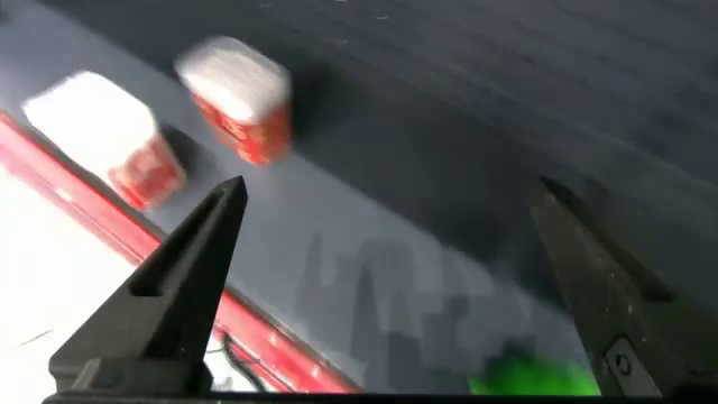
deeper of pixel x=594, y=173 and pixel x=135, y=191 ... Pixel x=594, y=173
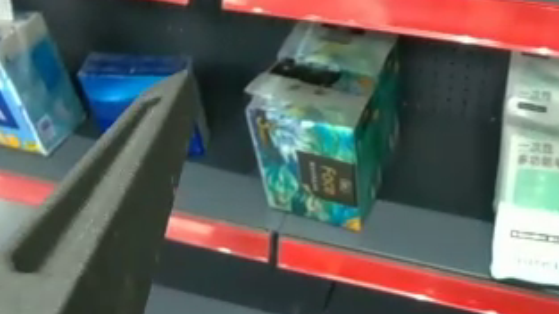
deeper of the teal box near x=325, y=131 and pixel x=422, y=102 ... Pixel x=422, y=102
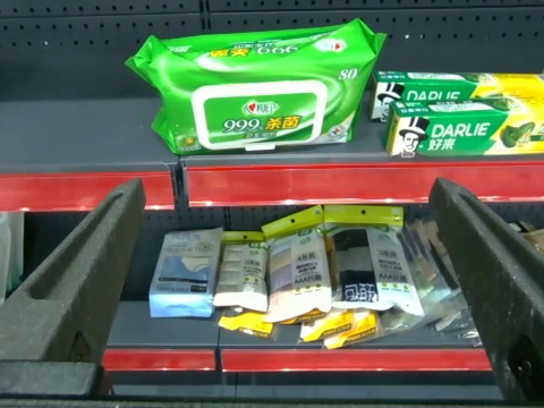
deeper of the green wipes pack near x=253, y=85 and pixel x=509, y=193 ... Pixel x=509, y=193
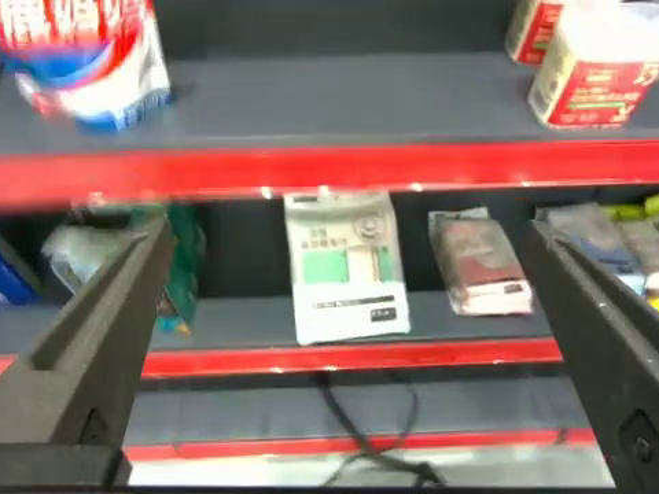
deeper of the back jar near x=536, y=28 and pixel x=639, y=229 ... Pixel x=639, y=229
